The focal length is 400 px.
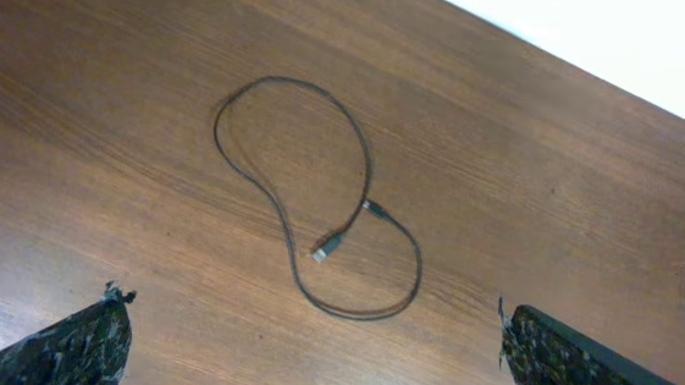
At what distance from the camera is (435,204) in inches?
21.38

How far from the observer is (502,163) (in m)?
0.575

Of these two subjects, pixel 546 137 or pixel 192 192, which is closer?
pixel 192 192

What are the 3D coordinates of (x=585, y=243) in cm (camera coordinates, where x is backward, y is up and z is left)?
(-58.3, -7.4, -34.9)

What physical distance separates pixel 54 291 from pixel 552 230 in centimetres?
64.0

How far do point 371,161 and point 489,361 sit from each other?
0.301 m

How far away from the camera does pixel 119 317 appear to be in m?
0.088

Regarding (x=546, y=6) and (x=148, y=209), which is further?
(x=546, y=6)

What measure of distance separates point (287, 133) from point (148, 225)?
0.667 ft

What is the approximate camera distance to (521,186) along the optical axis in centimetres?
57.5

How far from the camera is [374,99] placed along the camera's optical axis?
1.798 ft

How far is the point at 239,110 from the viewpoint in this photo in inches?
19.94

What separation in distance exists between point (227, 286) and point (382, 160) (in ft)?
0.836

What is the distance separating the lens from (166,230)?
0.465 m

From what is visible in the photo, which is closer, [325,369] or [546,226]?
[325,369]

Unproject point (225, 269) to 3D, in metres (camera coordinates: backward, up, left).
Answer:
(-0.473, -0.092, 0.141)

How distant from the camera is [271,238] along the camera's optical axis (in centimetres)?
49.0
